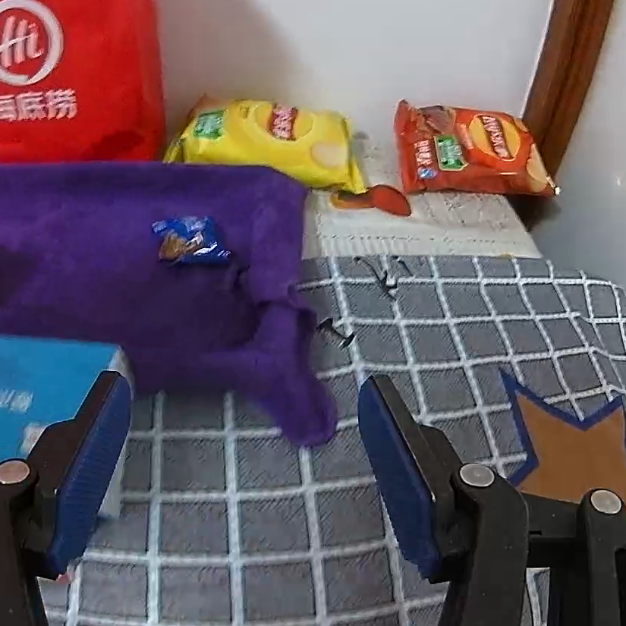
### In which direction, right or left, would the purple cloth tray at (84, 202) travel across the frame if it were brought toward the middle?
right

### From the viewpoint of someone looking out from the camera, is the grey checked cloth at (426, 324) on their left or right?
right

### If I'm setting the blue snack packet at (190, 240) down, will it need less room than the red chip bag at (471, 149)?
yes

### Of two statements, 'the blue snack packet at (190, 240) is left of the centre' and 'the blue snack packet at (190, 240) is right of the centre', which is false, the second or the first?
the second

